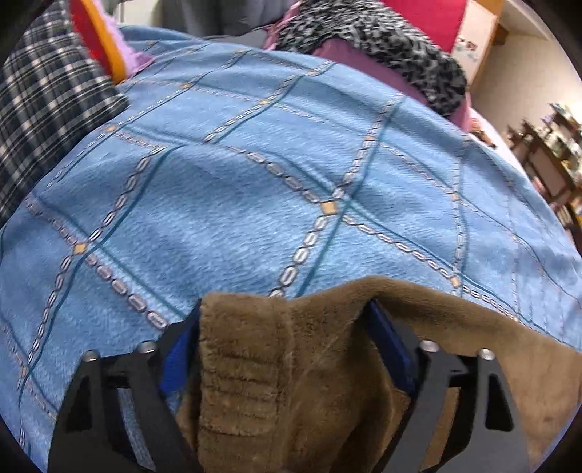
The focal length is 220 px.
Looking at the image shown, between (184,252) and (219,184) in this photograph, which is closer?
(184,252)

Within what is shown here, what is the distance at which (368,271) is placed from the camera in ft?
0.48

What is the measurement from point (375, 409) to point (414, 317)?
55mm

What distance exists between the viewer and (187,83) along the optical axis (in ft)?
0.81

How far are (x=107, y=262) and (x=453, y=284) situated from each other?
0.27 metres

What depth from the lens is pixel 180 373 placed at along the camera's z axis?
0.07 metres

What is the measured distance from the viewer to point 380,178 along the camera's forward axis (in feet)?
0.64

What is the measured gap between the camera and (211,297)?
0.09 metres

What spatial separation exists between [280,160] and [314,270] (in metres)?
0.09

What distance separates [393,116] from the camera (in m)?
0.25

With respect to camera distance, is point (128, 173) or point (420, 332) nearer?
point (420, 332)

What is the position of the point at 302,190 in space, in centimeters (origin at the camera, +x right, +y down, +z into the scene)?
(1.1, -3.8, 16.7)

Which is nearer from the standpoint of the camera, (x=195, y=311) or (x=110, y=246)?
(x=195, y=311)

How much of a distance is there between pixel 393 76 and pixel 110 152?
0.73m

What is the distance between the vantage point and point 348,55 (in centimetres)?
48.6

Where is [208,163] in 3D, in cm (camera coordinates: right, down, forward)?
(-5.9, -5.8, 15.4)

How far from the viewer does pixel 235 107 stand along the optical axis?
0.725ft
